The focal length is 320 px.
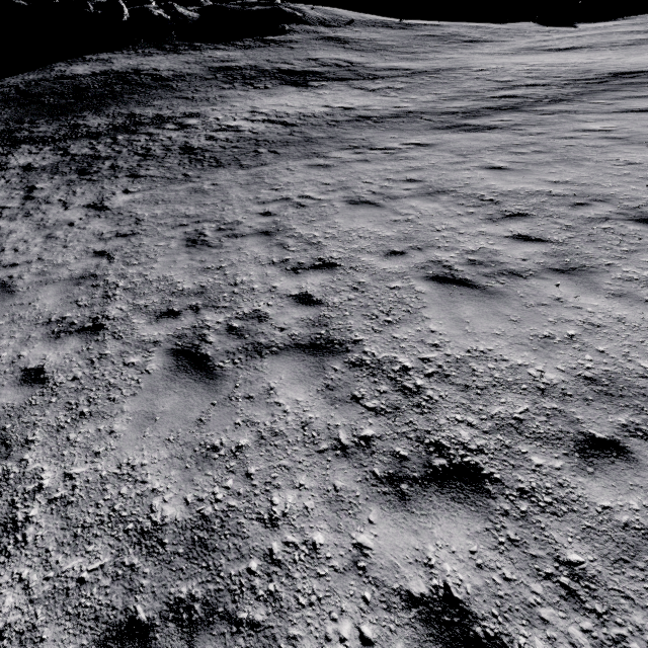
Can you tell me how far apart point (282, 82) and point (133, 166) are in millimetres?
19872

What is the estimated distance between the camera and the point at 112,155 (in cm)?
1579

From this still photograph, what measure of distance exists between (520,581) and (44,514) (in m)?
4.16

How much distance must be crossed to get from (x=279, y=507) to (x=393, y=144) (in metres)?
13.2

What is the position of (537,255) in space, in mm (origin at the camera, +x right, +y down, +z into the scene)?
(3546, -1137, 5391)

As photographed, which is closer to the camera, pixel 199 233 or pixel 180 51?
pixel 199 233

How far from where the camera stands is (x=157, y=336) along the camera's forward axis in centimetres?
503

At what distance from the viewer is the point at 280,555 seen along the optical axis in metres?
2.60

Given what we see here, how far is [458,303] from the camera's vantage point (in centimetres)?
471

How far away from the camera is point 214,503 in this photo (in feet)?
9.78

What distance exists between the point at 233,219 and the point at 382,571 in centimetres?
804

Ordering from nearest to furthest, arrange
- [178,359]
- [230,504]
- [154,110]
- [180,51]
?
[230,504] < [178,359] < [154,110] < [180,51]

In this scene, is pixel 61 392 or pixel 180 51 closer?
pixel 61 392

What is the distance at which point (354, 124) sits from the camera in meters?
15.8

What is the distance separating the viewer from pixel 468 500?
2.72 m

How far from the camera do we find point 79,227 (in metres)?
9.49

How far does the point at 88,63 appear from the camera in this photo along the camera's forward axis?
121 ft

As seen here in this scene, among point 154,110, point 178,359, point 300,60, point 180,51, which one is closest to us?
point 178,359

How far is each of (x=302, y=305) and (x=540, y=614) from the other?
4144 mm

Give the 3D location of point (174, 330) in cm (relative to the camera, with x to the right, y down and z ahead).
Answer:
(-235, 10, 509)

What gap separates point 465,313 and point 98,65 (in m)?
49.6

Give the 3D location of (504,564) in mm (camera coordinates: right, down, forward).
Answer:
(1323, 1760, 2371)

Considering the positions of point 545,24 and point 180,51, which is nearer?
point 180,51
